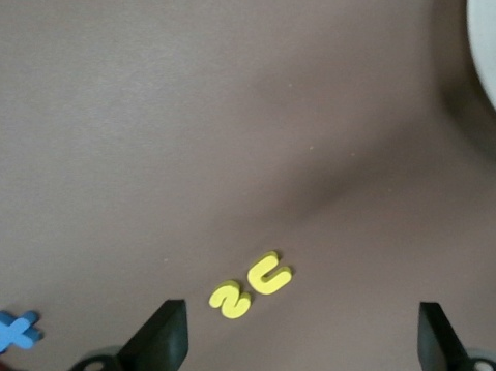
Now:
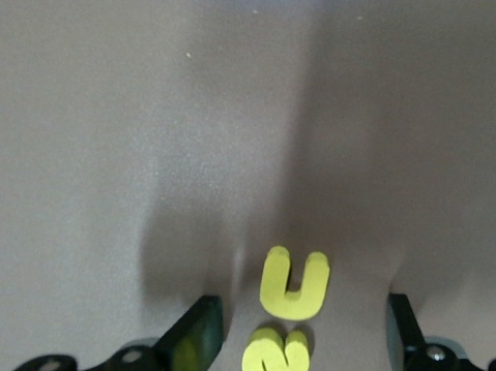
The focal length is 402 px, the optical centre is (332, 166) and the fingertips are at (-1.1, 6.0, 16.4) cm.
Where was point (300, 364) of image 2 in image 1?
[243, 307]
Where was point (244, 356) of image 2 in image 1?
[219, 289]
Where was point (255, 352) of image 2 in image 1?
[223, 292]
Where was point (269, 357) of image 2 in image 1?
[230, 297]
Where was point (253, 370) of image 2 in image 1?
[218, 300]
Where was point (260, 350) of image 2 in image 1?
[227, 291]
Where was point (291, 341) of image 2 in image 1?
[243, 297]
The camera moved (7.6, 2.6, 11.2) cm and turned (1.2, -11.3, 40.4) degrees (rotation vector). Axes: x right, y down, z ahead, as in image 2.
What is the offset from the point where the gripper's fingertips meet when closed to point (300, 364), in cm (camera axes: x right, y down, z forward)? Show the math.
Same point in image 1: (243, 307)
Lens distortion: small
With the camera's turn undone = (243, 307) rotated by (-1.2, 11.3, -40.4) degrees = (433, 313)
Disparity in x = 433 - 300 = 133 px
Pixels from centre = 433 - 332 = 101 px
Depth = (focal length * move right - pixels from centre * move ahead) / disparity = (402 * 7.6 - 101 * 11.2) / 133 = (3055.2 - 1131.2) / 133 = 1924 / 133 = 14.5 cm
Right of the camera = (x - centre x) * depth / focal length = (300 - 332) * 14.5 / 402 = -1.2 cm
Down from the camera = (y - centre y) * depth / focal length = (364 - 166) * 14.5 / 402 = 7.1 cm
From the fingertips = (right, down, depth) - fingertips = (-1.2, 7.1, 14.5) - (-1.1, 6.0, 16.4) = (-0.1, 1.1, -1.9) cm
Would the fingertips close on that exact spot? maybe
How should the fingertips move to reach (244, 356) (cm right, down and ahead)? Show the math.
Same point in image 1: (219, 289)
Lens distortion: small
With the camera's turn undone = (219, 289) rotated by (-1.2, 11.3, -40.4) degrees = (402, 313)
Disparity in x = 402 - 244 = 158 px
Pixels from centre = 402 - 332 = 70 px
Depth = (focal length * move right - pixels from centre * move ahead) / disparity = (402 * 7.6 - 70 * 11.2) / 158 = (3055.2 - 784) / 158 = 2271.2 / 158 = 14.4 cm
Right of the camera = (x - centre x) * depth / focal length = (244 - 332) * 14.4 / 402 = -3.2 cm
Down from the camera = (y - centre y) * depth / focal length = (356 - 166) * 14.4 / 402 = 6.8 cm
From the fingertips = (right, down, depth) - fingertips = (-3.2, 6.8, 14.4) - (-1.1, 6.0, 16.4) = (-2.1, 0.8, -2.0) cm
Would the fingertips close on that exact spot? maybe
